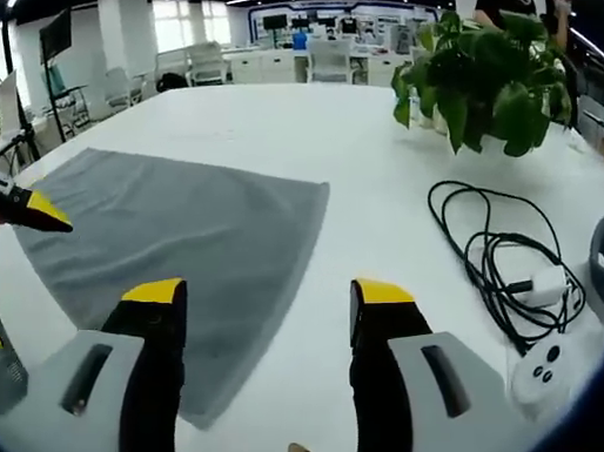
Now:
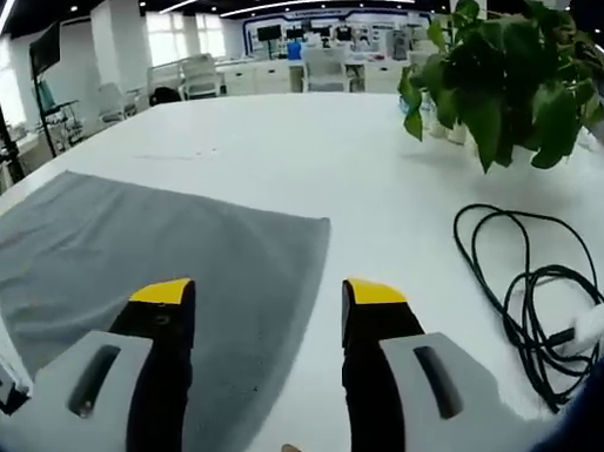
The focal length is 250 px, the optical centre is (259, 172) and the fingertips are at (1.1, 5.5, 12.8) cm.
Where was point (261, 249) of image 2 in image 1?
[275, 206]
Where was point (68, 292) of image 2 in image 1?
[107, 245]
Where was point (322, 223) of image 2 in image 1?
[323, 187]
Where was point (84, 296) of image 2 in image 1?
[122, 247]
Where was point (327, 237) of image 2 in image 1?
[326, 198]
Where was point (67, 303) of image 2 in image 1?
[107, 253]
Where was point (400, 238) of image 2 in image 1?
[384, 203]
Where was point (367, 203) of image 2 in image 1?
[360, 176]
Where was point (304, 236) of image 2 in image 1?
[309, 196]
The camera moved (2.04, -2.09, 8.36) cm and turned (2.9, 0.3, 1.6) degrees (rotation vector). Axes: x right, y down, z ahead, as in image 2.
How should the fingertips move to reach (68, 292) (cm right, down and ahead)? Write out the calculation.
In image 1: (107, 245)
Lens distortion: too large to triangulate
Estimated depth ≈ 20.2 cm
Right of the camera ≈ -22.5 cm
Down from the camera ≈ 14.3 cm
From the fingertips = (right, down, depth) - fingertips = (-22.5, 14.3, 20.2) - (1.1, 5.5, 12.8) = (-23.6, 8.8, 7.4) cm
Would the fingertips close on that exact spot? no
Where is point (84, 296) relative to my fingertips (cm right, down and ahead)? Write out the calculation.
In image 1: (122, 247)
Lens distortion: too large to triangulate
Estimated depth ≈ 20.0 cm
Right of the camera ≈ -19.6 cm
Down from the camera ≈ 13.9 cm
From the fingertips = (right, down, depth) - fingertips = (-19.6, 13.9, 20.0) - (1.1, 5.5, 12.8) = (-20.7, 8.4, 7.2) cm
Would the fingertips close on that exact spot? no
